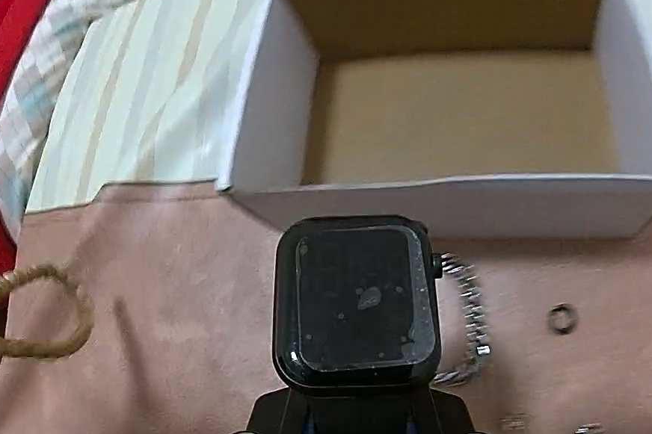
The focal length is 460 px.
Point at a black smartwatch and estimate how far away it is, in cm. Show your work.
Pixel: (355, 345)
Edge pixels: (274, 357), (439, 357)
Apparent size = 439 - 274 = 165 px
Physical size: about 2.9 cm
Depth = focal length * physical size / apparent size = 460 * 2.9 / 165 = 8.1 cm
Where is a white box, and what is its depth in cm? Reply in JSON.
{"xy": [475, 99], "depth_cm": 23.9}
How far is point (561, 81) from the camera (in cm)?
22.9
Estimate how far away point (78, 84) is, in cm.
34.6
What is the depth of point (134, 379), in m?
0.244
